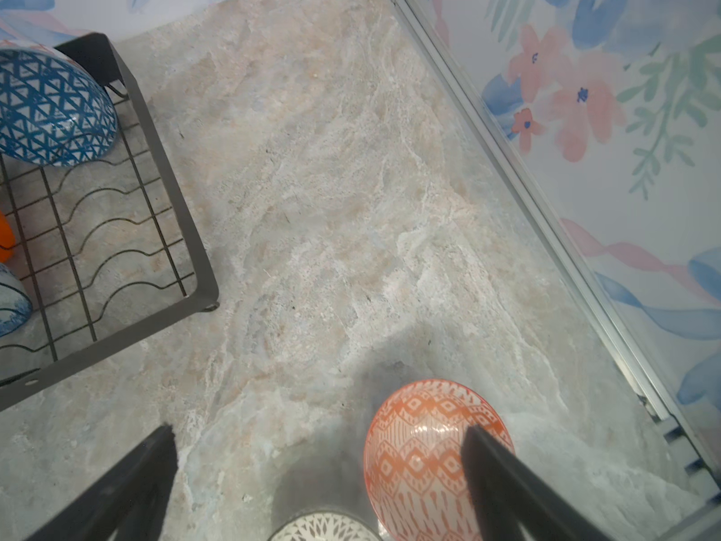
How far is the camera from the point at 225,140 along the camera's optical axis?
13.34 inches

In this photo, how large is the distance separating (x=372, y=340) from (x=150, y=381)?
223 mm

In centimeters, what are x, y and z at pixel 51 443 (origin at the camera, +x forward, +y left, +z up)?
(24.8, 29.3, -15.4)

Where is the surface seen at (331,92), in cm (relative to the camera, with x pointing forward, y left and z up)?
(37.1, 3.8, 20.5)

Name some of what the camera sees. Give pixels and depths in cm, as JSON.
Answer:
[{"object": "orange-red bowl", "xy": [420, 463], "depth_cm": 27.5}]

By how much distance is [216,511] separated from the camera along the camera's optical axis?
25.7cm

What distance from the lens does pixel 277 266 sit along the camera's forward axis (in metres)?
0.314

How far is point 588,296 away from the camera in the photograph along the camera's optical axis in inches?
15.43

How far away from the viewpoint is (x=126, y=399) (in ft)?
0.872

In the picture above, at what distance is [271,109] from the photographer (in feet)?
1.166

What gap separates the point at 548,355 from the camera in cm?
33.0

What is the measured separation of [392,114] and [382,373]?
28.1cm

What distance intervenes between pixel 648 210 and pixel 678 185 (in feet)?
0.102

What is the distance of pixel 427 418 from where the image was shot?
0.921 ft

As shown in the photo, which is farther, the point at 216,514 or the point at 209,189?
the point at 209,189

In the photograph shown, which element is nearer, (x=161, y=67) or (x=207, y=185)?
(x=207, y=185)

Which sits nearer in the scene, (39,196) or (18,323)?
(18,323)

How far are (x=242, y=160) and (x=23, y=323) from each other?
0.881 feet
